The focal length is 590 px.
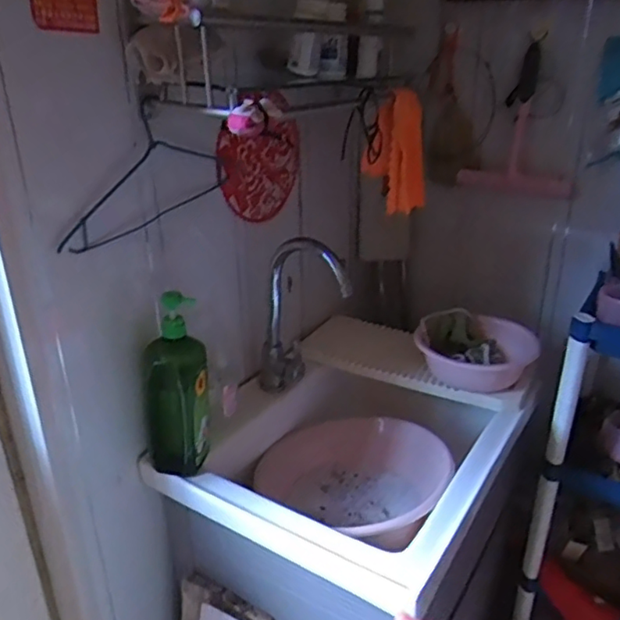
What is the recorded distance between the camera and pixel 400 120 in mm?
1027

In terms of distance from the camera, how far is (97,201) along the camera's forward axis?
788 millimetres

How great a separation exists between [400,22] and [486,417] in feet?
2.674

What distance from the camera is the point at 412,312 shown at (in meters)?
1.510

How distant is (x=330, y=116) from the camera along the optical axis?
3.332 ft

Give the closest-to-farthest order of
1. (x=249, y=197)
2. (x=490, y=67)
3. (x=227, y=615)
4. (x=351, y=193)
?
(x=227, y=615), (x=249, y=197), (x=490, y=67), (x=351, y=193)

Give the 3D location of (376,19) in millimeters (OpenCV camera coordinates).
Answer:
(119, -519, 1054)

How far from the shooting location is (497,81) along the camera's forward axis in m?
1.220

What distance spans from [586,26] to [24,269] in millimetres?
1121

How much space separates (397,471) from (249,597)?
340 mm

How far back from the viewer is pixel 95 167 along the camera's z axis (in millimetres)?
776

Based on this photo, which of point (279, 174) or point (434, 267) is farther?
point (434, 267)

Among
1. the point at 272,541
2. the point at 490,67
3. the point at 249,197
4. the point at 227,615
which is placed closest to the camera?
the point at 272,541

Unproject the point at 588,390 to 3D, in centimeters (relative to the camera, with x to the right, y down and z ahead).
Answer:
(62.5, 18.0, 132.4)

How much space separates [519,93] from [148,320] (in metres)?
0.883

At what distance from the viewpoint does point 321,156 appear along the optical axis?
1134mm

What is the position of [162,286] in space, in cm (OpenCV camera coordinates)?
(-23.1, -3.7, 92.2)

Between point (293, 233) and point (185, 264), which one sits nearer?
point (185, 264)

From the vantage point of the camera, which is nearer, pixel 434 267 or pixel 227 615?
pixel 227 615

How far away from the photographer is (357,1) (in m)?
1.057

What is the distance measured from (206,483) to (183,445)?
0.221ft

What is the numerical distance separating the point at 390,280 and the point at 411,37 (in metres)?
0.562

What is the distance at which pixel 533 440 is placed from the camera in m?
1.298
